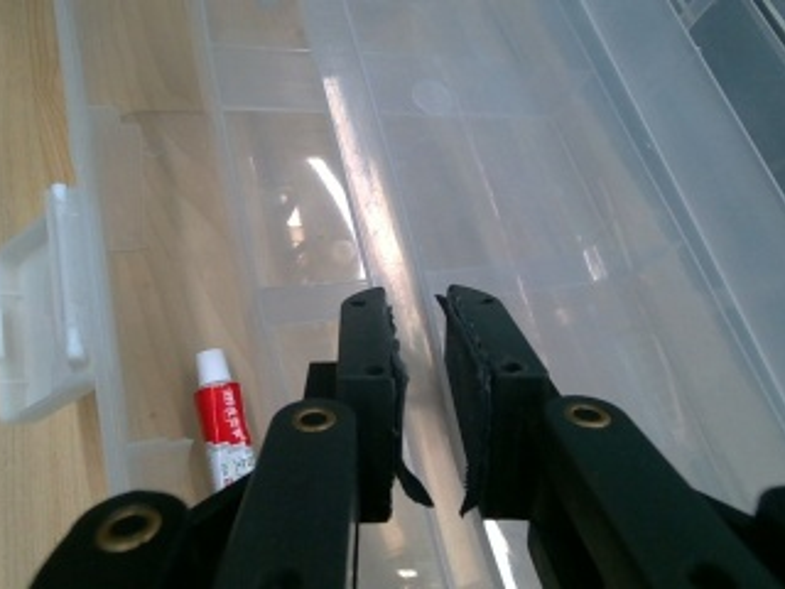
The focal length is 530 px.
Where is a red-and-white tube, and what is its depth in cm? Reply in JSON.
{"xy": [222, 425], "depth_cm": 23.0}
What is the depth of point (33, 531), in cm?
21.1
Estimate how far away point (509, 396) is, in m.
0.078
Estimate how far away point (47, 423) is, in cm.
22.9
